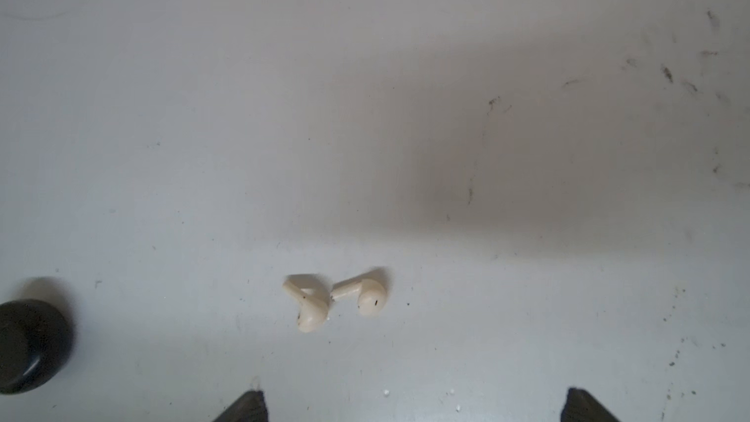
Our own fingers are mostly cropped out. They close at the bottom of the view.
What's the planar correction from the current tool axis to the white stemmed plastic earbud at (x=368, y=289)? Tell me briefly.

It's 2.4 centimeters left and 2.8 centimeters down.

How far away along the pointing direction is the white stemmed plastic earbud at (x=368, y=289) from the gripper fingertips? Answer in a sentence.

The approach-axis offset between the TCP and the white stemmed plastic earbud at (x=368, y=289) is 8.7 centimeters.

